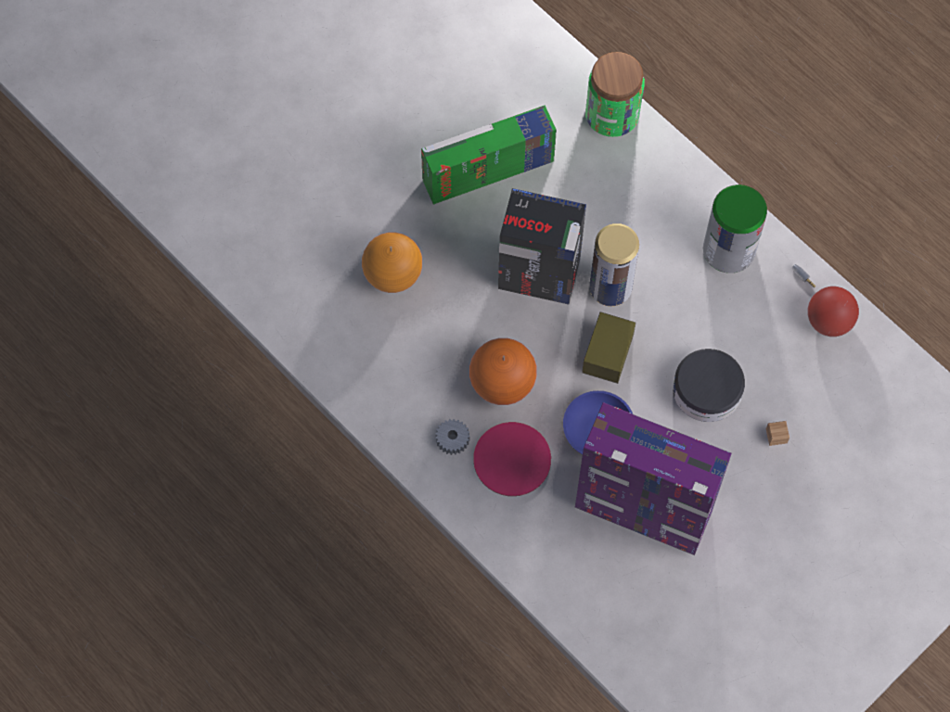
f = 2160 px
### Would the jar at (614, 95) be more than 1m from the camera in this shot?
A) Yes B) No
A

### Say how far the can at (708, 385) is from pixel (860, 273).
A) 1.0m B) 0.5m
A

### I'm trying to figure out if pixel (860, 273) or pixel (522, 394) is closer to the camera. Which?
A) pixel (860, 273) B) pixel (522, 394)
B

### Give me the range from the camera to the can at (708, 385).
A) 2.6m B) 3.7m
A

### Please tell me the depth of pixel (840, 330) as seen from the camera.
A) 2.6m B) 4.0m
A

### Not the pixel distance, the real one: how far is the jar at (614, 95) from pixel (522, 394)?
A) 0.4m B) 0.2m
A

